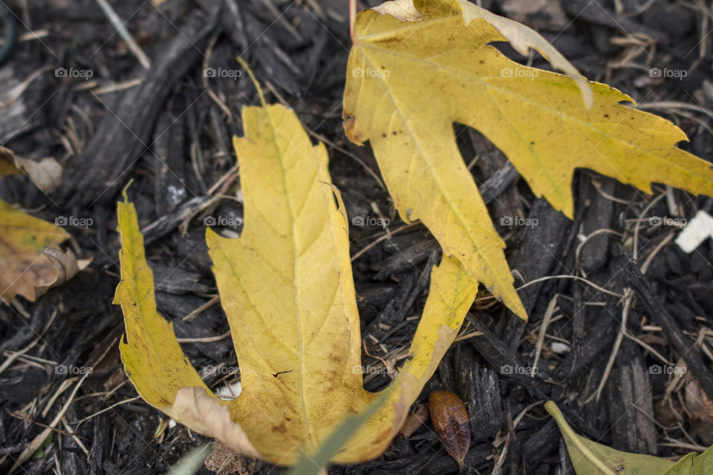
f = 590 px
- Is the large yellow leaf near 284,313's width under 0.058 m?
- no
